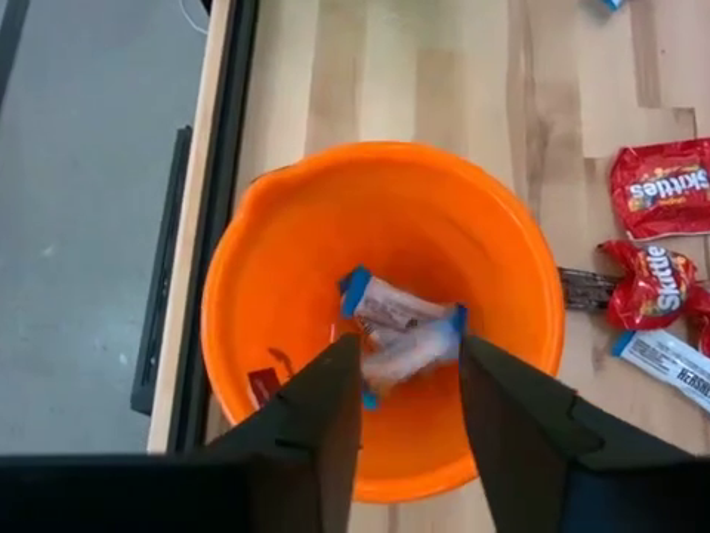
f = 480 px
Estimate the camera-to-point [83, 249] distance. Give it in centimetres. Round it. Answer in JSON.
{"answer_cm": 130}
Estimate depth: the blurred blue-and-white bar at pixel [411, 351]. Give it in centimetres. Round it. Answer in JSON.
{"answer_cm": 30}
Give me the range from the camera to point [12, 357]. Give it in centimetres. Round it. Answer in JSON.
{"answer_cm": 125}
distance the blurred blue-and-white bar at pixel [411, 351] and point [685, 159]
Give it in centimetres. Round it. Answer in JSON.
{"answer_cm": 26}
